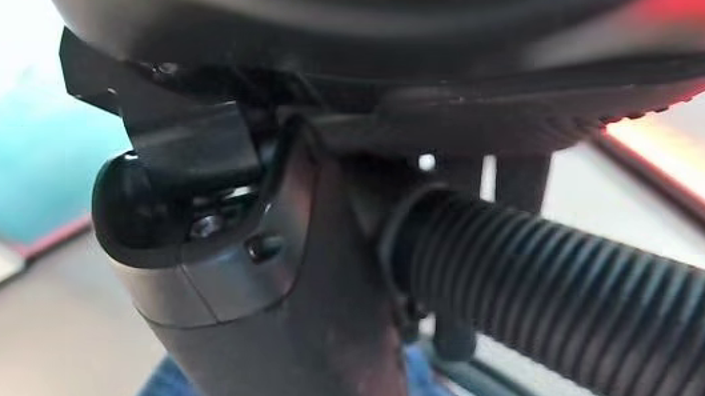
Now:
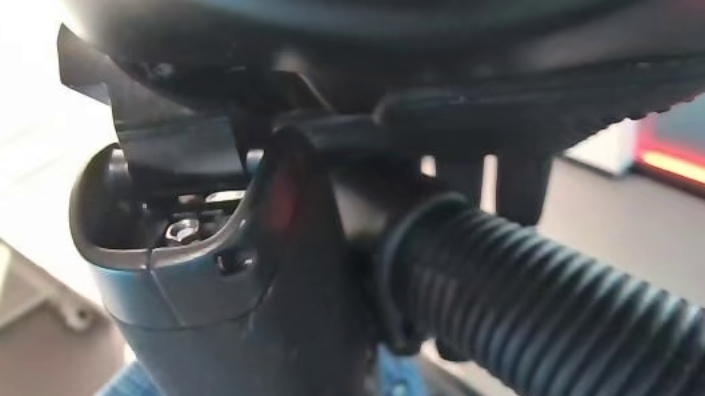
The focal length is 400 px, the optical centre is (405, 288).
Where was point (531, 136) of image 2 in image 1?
on the gripper
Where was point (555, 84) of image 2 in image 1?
on the gripper
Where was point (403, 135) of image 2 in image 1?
on the gripper
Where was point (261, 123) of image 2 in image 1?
on the gripper
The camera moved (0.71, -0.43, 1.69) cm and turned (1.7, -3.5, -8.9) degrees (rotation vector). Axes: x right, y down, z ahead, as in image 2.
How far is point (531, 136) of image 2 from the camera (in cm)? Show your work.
In image 1: it moves with the camera, so can't triangulate
Estimated depth ≈ 6.5 cm
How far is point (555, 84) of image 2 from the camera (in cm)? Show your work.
In image 1: it moves with the camera, so can't triangulate
Estimated depth ≈ 5.3 cm
